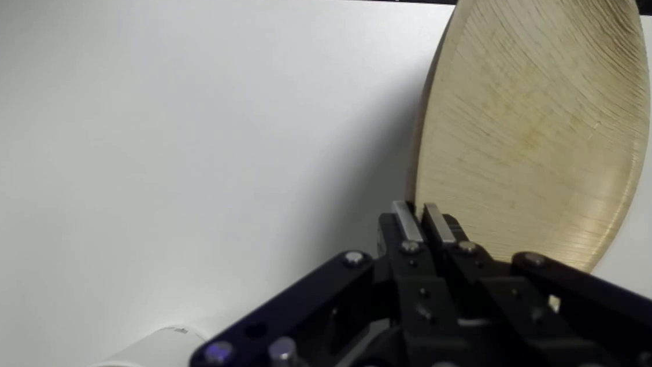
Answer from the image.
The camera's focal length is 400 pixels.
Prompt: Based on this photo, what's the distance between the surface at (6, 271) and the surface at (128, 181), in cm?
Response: About 10 cm apart.

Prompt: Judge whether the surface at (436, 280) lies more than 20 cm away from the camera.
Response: no

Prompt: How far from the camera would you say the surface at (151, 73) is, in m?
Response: The surface at (151, 73) sits about 0.28 m away.

